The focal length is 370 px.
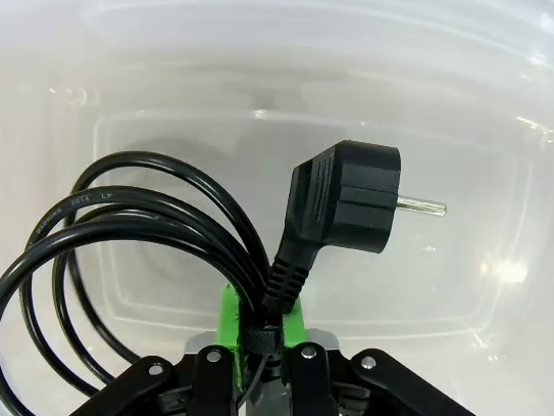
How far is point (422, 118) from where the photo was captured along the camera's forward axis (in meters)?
0.17

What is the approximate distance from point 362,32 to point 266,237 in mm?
112

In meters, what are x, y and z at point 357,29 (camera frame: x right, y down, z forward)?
(0.038, -0.084, 0.158)

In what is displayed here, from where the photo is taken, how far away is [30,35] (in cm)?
15.0

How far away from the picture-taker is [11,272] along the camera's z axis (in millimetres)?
107

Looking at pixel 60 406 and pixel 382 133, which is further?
pixel 60 406

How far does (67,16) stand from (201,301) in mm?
169

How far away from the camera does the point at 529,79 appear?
167mm

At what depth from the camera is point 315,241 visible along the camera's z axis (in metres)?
0.11

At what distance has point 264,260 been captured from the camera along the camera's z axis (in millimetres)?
138

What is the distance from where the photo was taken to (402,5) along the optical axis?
15.4 cm

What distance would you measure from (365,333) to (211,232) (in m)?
0.13

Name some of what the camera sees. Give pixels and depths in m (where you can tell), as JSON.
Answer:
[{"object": "clear plastic bin", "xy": [508, 116]}, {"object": "round two-pin plug", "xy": [350, 202], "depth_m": 0.107}, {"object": "coiled black power cable", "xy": [130, 230]}]

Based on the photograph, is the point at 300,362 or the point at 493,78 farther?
the point at 493,78

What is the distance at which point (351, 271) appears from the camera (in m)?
0.20

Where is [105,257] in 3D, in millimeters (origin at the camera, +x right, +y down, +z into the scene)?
(-93, 26, 185)

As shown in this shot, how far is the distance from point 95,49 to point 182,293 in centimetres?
13.7

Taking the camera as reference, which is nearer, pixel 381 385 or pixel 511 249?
pixel 381 385
